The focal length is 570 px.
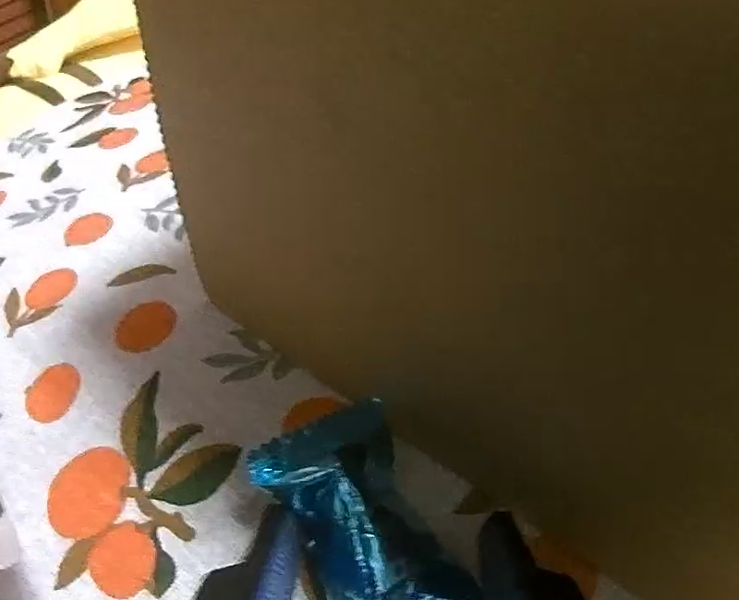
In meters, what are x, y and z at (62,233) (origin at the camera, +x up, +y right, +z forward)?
(0.030, -0.123, 0.205)

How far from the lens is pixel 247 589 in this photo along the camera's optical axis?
0.083m

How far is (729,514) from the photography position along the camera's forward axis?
75 millimetres

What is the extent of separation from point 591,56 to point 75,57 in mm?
594

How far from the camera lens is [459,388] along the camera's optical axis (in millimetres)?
109

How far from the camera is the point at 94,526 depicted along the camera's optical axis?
12.2 cm

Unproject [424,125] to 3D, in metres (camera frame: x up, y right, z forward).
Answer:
(0.024, 0.007, 0.075)

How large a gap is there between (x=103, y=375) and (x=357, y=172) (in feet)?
0.358

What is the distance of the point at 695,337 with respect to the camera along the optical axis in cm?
6.3

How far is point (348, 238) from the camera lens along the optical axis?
10.3 cm

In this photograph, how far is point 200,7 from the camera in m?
0.090

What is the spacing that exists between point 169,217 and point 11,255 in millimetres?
69

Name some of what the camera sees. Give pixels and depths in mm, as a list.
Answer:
- blue foil candy [376,548]: 101 mm
- cardboard box [635,271]: 65 mm

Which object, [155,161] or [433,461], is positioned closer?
[433,461]

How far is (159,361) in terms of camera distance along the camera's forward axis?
0.159 metres

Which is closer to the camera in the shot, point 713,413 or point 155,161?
point 713,413

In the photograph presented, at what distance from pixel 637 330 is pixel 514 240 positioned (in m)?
0.021
